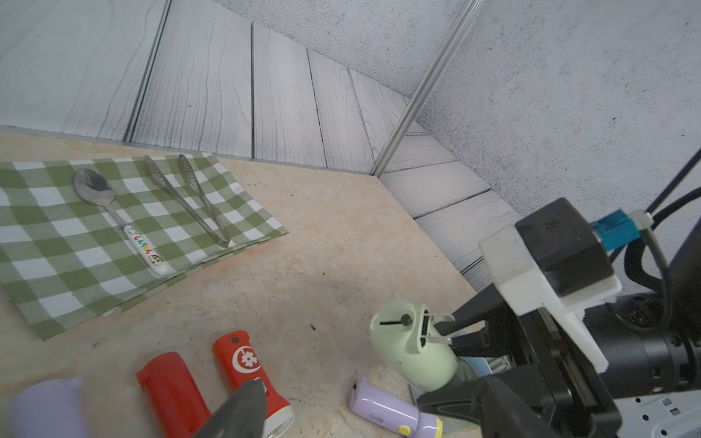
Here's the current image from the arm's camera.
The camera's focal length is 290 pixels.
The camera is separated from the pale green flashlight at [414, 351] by 7.0 inches.
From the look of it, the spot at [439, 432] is 14.2 inches from the camera.
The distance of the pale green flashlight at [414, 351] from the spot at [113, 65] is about 21.9 inches.
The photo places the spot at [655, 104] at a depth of 21.5 inches.
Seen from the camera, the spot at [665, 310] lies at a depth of 6.3 inches.
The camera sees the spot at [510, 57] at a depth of 28.3 inches.
